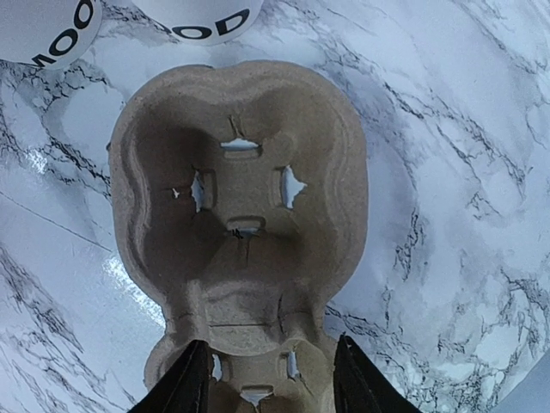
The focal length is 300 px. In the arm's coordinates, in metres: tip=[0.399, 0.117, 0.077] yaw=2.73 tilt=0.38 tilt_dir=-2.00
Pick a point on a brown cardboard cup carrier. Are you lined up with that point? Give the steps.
Brown cardboard cup carrier: at (243, 271)
Going straight down, the gripper lands at: (270, 324)
Error right in the image ≈ -0.011 m
Error up in the image ≈ 0.021 m
Image right, in the arm's axes = (cos(yaw), sin(yaw)) = (cos(2.73), sin(2.73)) = (-0.916, 0.400)
Image up, in the arm's axes = (-sin(yaw), cos(yaw)) = (-0.400, -0.916)
Move = error right · image right + error up · image up = -0.011 · (-0.916, 0.400) + 0.021 · (-0.400, -0.916) = (0.002, -0.024) m
Target = tip + move = (0.399, 0.117) + (0.002, -0.024) = (0.401, 0.093) m
Distance to move = √(0.002² + (-0.024)²) = 0.024 m
Lined up (within 0.02 m)? 0.024 ≥ 0.02, so no
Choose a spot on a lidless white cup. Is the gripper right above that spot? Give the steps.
Lidless white cup: at (199, 21)
Going straight down, the gripper lands at: (270, 324)
Error right in the image ≈ -0.030 m
Error up in the image ≈ 0.132 m
Image right, in the arm's axes = (cos(yaw), sin(yaw)) = (cos(2.73), sin(2.73)) = (-0.916, 0.400)
Image up, in the arm's axes = (-sin(yaw), cos(yaw)) = (-0.400, -0.916)
Move = error right · image right + error up · image up = -0.030 · (-0.916, 0.400) + 0.132 · (-0.400, -0.916) = (-0.025, -0.133) m
Target = tip + move = (0.399, 0.117) + (-0.025, -0.133) = (0.374, -0.016) m
Distance to move = √((-0.025)² + (-0.133)²) = 0.135 m
Lined up (within 0.02 m)? 0.135 ≥ 0.02, so no
